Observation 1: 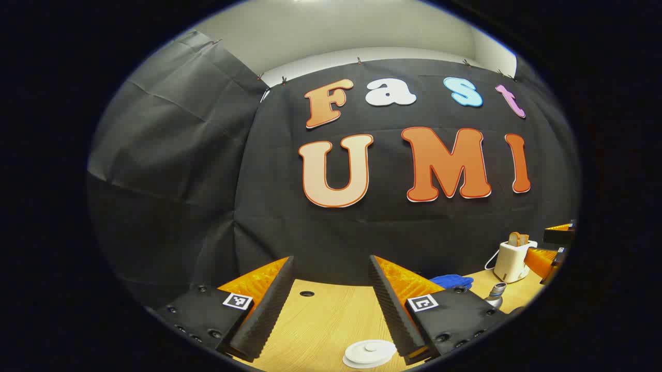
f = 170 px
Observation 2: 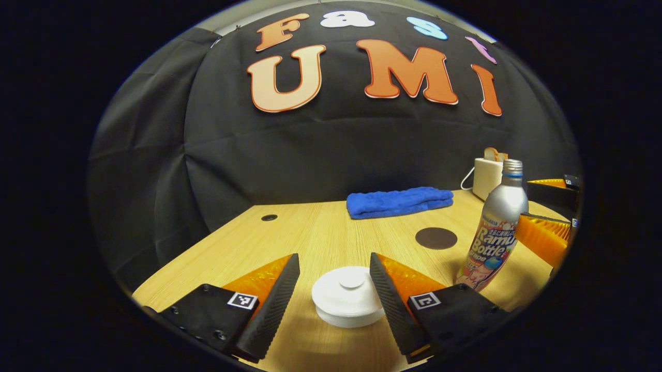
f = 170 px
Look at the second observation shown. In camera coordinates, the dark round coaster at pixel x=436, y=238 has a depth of 0.303 m.
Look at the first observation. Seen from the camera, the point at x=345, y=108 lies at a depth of 0.692 m.
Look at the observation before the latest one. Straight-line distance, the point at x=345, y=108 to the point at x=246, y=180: 0.615 m.
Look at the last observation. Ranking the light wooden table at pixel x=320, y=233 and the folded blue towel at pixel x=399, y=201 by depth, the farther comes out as the folded blue towel.
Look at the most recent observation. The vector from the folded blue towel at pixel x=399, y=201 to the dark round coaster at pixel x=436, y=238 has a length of 0.210 m.
